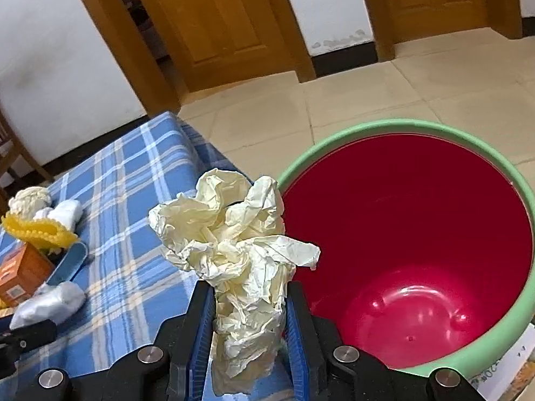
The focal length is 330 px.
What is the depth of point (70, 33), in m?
1.492
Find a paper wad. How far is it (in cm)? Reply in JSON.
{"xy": [224, 233], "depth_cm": 11.8}
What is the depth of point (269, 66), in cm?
185.5
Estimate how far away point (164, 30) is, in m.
1.872
